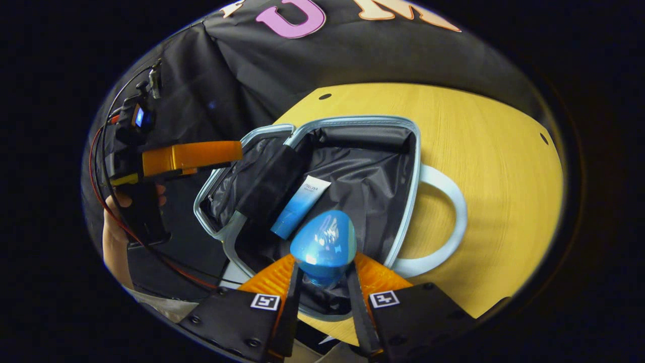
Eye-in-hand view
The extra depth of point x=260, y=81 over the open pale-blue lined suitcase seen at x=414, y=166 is 460 millimeters.
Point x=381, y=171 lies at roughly 265 millimeters from the camera.
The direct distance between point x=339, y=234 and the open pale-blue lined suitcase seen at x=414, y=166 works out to 149 millimeters.
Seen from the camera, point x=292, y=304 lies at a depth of 66 millimeters.
